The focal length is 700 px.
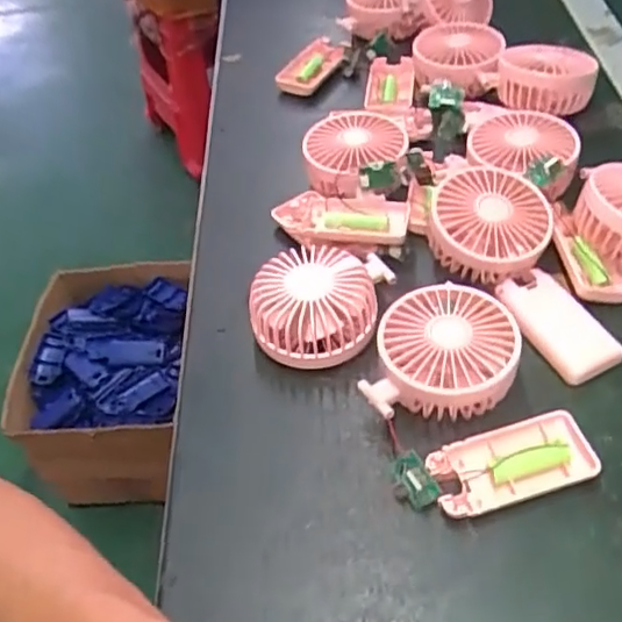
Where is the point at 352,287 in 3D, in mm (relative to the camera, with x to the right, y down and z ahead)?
(28, -16, 469)

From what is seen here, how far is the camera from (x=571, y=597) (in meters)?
0.360

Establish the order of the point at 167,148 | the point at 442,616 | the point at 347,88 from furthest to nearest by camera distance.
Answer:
the point at 167,148 > the point at 347,88 > the point at 442,616

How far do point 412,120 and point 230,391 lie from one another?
1.047ft

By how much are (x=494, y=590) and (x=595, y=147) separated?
0.428m

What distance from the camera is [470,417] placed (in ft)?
1.434

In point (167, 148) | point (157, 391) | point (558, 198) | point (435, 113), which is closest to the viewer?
point (558, 198)

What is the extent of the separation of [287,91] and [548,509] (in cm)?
51.6

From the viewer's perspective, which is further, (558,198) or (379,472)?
(558,198)

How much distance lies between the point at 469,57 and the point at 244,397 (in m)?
0.430

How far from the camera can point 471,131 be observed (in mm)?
601

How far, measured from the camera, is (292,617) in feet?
1.223

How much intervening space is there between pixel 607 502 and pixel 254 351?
246 mm

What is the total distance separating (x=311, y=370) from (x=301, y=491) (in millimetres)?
89

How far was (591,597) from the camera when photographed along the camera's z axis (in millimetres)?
359

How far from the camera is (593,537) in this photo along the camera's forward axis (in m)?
0.381

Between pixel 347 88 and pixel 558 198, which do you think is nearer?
pixel 558 198

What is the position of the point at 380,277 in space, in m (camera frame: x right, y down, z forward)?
(0.050, -0.024, 0.500)

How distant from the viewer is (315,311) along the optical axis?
0.462 m

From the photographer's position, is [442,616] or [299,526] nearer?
[442,616]

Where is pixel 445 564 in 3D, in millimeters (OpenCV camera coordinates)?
(75, 140, 384)

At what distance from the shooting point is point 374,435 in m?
0.440

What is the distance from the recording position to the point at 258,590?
0.384 meters
